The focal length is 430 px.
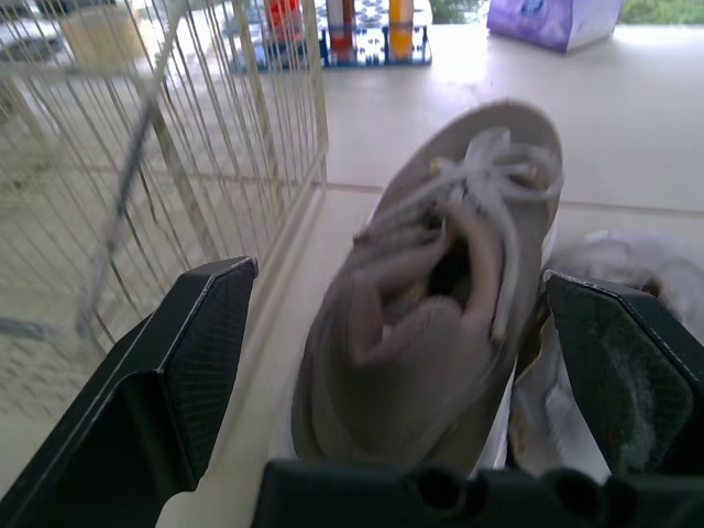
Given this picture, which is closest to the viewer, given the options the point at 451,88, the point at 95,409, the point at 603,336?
the point at 95,409

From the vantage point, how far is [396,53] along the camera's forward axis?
49.9 cm

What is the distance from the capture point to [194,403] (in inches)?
2.67

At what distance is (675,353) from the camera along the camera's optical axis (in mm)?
63

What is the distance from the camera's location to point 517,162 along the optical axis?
0.494 feet

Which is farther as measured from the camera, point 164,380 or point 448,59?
point 448,59

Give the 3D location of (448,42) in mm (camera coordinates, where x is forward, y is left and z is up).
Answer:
(528, -117, 274)

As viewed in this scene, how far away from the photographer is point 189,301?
72 millimetres

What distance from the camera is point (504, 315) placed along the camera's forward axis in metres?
0.106

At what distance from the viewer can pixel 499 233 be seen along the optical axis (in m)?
0.125

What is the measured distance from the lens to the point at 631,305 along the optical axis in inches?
2.91

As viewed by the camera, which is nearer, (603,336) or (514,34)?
(603,336)

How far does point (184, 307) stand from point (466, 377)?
0.207 feet

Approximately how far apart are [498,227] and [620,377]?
0.062m

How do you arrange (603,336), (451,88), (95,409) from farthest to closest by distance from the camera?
(451,88) > (603,336) > (95,409)

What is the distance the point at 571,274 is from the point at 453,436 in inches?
1.78

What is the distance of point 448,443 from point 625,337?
45 mm

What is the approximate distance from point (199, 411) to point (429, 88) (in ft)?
1.417

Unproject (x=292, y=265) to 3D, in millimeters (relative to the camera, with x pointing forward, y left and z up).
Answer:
(241, 34, -1)

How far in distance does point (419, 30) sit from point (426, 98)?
0.431ft

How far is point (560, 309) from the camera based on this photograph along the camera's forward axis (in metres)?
0.095

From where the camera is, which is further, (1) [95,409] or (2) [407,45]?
(2) [407,45]

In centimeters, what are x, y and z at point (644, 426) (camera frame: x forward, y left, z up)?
(6.6, -4.5, -2.5)
